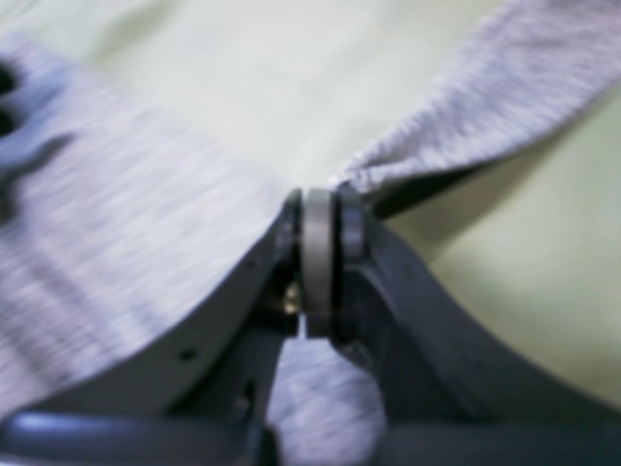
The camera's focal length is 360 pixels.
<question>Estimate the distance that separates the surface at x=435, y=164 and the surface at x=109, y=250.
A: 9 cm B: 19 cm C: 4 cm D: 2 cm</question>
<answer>B</answer>
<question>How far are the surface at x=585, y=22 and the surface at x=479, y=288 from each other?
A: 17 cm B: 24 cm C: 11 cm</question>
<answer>A</answer>
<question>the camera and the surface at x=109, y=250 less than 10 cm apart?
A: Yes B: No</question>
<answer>B</answer>
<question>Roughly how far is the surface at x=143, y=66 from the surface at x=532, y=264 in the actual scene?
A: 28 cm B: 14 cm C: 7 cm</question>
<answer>A</answer>
